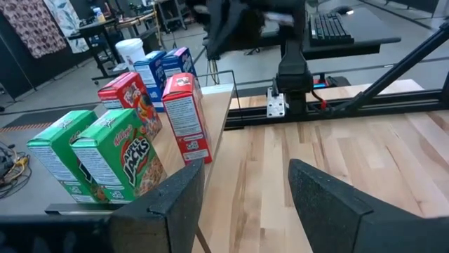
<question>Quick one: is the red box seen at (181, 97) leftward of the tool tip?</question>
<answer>yes</answer>
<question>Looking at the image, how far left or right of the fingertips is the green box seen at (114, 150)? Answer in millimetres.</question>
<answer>left: 135 mm</answer>
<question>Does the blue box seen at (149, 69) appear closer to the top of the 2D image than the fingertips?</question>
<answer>yes</answer>
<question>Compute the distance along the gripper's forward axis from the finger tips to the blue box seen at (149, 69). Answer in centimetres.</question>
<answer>approx. 38.3 cm</answer>
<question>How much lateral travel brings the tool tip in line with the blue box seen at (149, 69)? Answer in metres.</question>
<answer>left: 0.171 m</answer>
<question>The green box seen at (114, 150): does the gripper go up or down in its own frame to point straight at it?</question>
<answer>down</answer>
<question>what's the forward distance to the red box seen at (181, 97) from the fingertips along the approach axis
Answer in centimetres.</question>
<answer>approx. 18.7 cm</answer>
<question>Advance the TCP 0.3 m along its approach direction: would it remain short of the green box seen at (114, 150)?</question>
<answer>no</answer>
